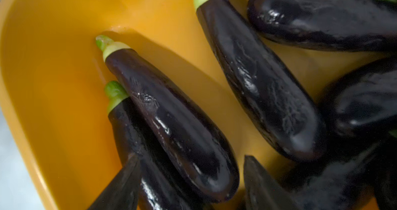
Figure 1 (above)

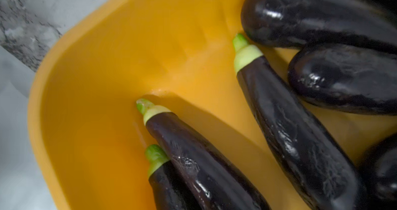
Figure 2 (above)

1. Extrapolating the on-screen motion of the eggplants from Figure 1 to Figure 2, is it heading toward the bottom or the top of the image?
the bottom
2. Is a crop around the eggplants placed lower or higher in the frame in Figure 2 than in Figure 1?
lower
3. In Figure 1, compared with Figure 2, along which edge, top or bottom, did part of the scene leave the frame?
top
